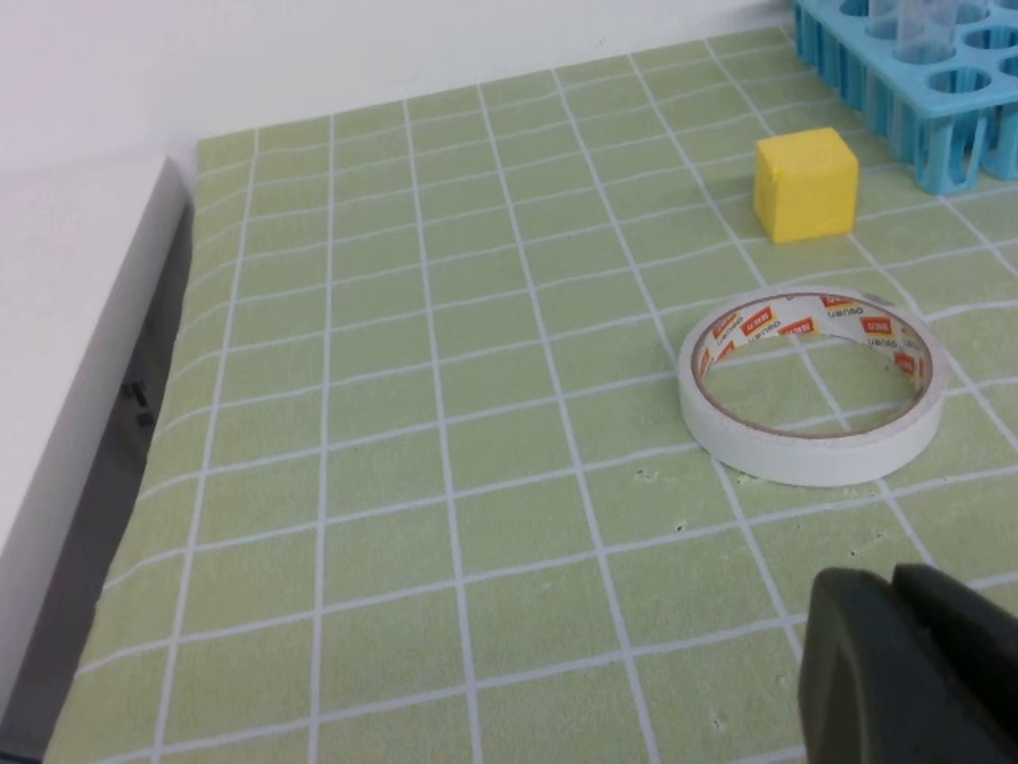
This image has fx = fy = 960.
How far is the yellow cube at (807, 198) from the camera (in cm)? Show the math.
Actual size ≈ 4.9 cm
Opposite edges: (797, 132), (814, 236)
Apparent size = √((814 - 797)² + (236 - 132)²) = 105 px
Distance from the camera = focal length × actual size / apparent size = 960 × 4.9 / 105 = 44.8 cm
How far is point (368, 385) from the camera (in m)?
0.425
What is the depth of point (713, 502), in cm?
34.0
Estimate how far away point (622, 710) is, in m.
0.285
